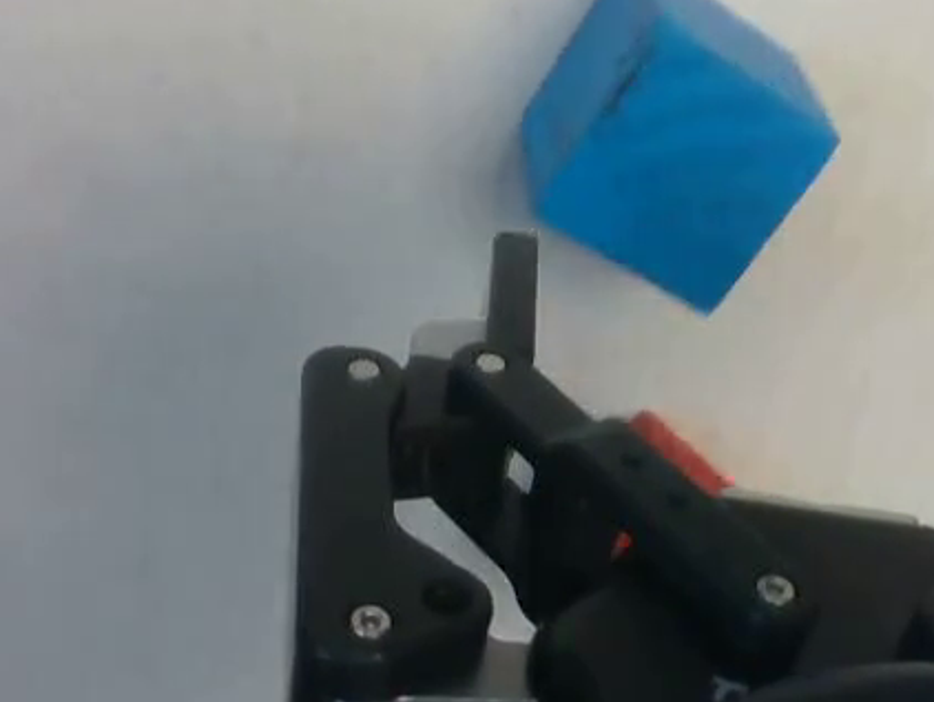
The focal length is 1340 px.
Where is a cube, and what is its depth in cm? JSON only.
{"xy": [673, 133], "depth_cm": 27.8}
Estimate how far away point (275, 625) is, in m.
0.42
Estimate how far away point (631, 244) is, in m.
0.29
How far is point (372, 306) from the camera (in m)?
0.35
